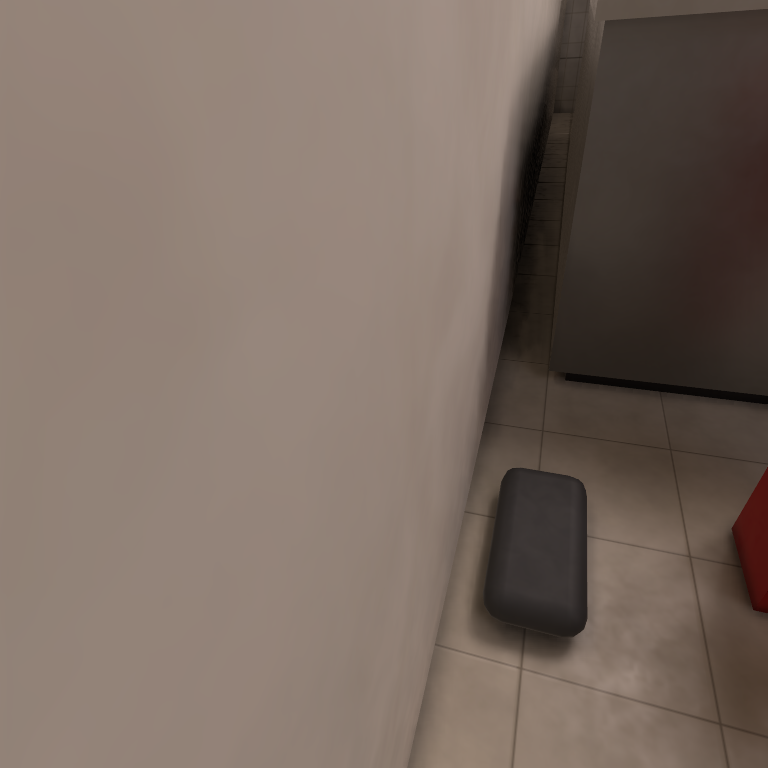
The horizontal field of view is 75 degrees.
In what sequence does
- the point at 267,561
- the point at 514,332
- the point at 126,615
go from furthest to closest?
the point at 514,332, the point at 267,561, the point at 126,615

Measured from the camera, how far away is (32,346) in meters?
0.107

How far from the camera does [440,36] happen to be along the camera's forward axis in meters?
0.395

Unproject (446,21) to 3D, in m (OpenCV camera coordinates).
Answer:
(0.051, -0.298, 0.407)

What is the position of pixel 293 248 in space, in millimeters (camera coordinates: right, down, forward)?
(-38, -58, 211)

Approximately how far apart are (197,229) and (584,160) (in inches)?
44.06

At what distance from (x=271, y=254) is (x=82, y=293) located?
0.087 meters

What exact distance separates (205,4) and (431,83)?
0.289m

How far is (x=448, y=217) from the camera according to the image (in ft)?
1.701

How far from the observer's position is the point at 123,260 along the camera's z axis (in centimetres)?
12.7

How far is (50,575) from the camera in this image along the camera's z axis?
11.8 cm

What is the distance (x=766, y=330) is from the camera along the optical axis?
1.165 m

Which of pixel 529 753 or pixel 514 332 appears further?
pixel 514 332

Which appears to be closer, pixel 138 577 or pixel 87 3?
pixel 87 3

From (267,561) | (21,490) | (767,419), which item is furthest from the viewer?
(767,419)

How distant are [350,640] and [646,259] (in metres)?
1.111

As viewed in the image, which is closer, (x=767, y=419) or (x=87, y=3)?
(x=87, y=3)

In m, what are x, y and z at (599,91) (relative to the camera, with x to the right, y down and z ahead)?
(0.426, -0.579, 0.982)

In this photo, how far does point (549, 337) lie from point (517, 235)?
1.199 ft

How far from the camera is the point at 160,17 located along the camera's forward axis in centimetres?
12.8

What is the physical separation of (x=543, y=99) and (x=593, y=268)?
1449 mm

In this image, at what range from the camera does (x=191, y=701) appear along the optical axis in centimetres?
18.1

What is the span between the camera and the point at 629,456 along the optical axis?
120.4cm
